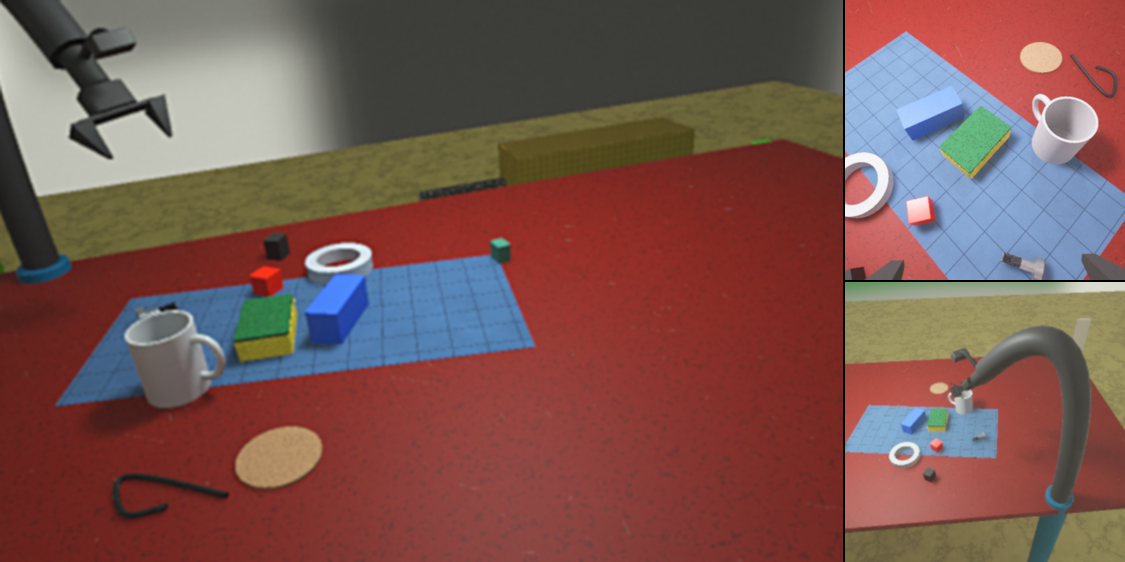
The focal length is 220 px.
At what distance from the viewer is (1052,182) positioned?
0.393 metres

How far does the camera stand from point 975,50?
0.532m

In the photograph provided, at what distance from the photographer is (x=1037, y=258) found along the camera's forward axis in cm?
32.2

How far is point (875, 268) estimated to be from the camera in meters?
0.337

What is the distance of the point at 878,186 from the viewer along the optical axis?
14.46 inches

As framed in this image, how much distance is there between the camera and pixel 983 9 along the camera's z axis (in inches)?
23.47

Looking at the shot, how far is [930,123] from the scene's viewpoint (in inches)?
16.22

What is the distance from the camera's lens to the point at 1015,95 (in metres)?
0.474

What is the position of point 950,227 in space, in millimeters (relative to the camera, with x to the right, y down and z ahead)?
(-55, 143, 362)

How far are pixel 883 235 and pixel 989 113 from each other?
27.3 centimetres

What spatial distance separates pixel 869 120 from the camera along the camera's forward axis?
0.452 meters

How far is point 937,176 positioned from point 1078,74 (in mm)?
366

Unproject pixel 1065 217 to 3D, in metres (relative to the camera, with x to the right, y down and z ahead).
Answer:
(0.129, 0.125, 0.368)

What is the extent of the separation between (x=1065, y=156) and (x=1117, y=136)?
133 millimetres

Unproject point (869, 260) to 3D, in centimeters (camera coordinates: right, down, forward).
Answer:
(-18.2, 19.0, 34.1)

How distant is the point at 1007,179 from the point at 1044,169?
0.069 m

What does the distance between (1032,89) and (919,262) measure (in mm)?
384
